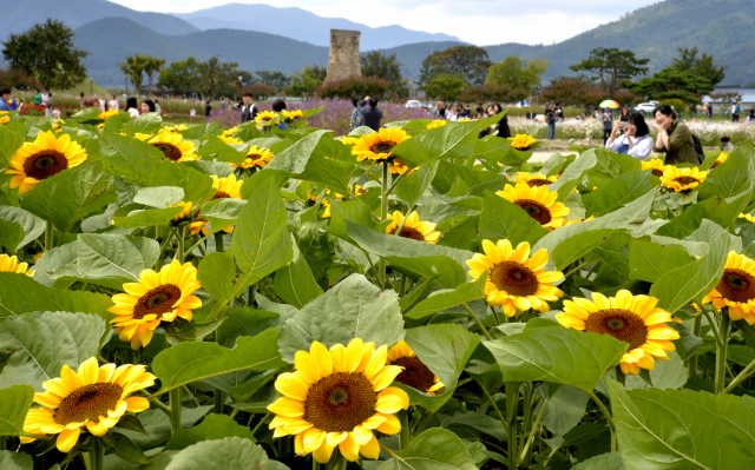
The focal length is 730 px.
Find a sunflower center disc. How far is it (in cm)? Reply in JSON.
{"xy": [340, 402], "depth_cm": 77.0}
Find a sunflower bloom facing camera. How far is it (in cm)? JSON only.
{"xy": [86, 401], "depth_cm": 77.7}
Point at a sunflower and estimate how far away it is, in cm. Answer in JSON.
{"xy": [339, 401], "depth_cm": 77.1}
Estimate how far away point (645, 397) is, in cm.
76.2
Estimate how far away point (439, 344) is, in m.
0.801
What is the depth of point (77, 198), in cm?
93.7
